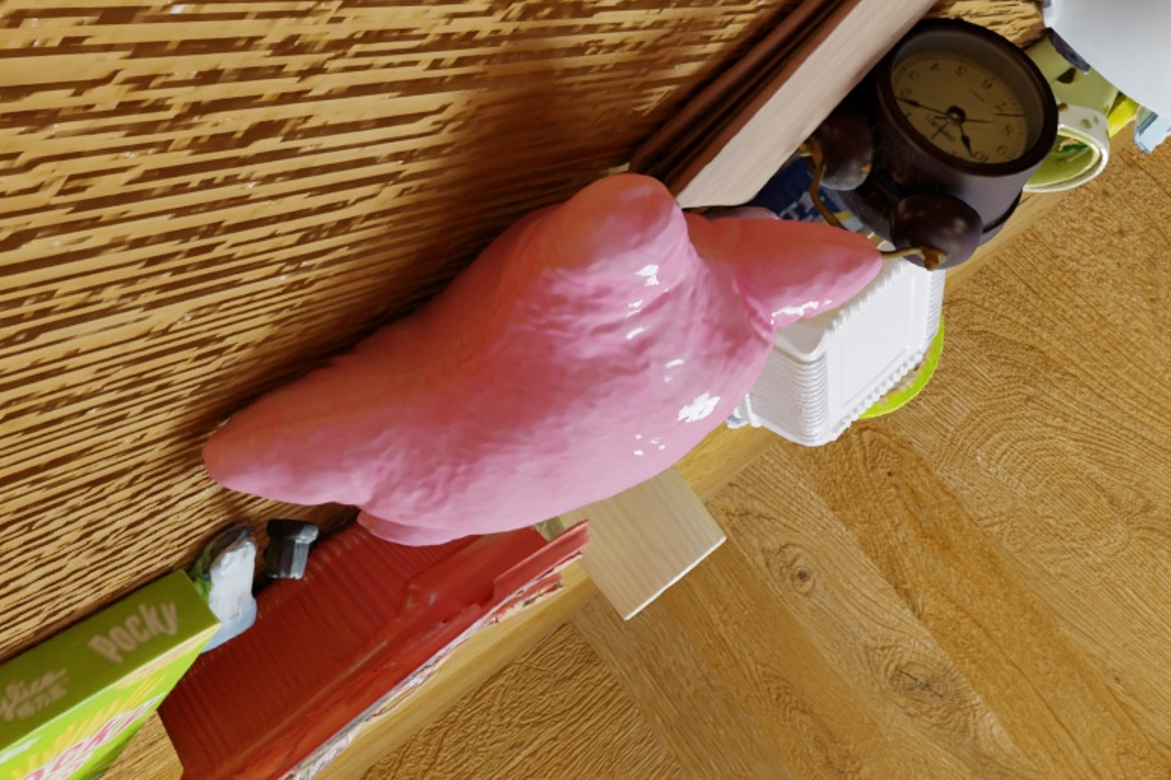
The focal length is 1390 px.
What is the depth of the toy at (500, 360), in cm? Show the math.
Endpoints: (206, 471), (878, 254)
Actual span ≈ 21.2 cm
Span in the image = √((878 − 206)² + (471 − 254)²) = 706 px
Depth = focal length × actual span / span in the image = 1390 × 21.2 / 706 = 41.7 cm
